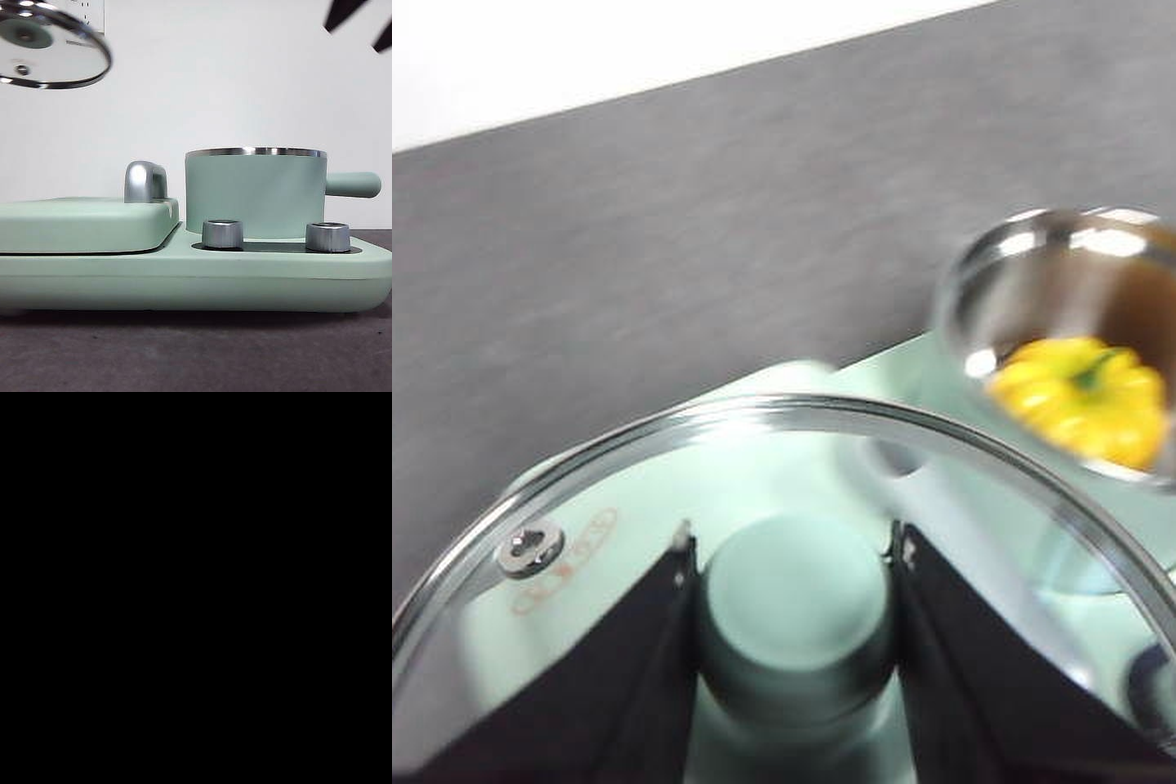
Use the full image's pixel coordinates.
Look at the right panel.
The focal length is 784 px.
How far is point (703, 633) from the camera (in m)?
0.109
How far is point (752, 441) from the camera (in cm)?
19.0
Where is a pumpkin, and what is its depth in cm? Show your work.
Pixel: (1081, 400)
Edge pixels: (1016, 352), (1162, 440)
Apparent size = sqrt((1162 - 1016)^2 + (440 - 352)^2) = 170 px
Physical size ≈ 7.6 cm
Distance from the camera = focal length * physical size / apparent size = 784 * 7.6 / 170 = 35.0 cm
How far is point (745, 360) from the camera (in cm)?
49.2
